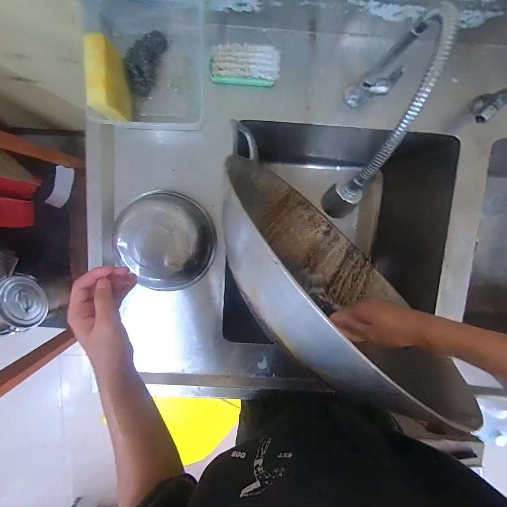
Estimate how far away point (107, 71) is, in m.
0.40
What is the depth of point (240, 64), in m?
0.44
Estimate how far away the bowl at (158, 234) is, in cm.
47.2
